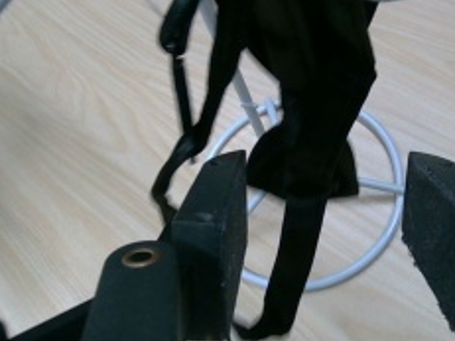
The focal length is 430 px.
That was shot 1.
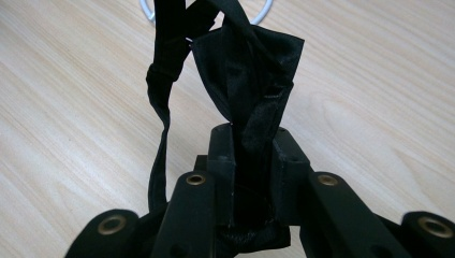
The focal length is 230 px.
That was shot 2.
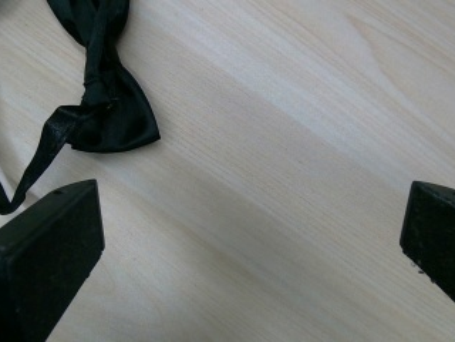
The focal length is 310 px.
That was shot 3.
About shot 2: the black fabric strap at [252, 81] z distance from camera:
3.3in
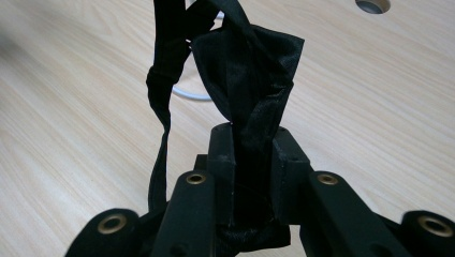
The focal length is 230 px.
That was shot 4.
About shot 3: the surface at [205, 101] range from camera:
6.7in
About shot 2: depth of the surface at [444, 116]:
7.9in
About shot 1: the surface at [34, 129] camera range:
14.9in
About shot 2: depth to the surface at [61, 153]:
7.5in
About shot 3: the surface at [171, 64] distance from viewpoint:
6.7in
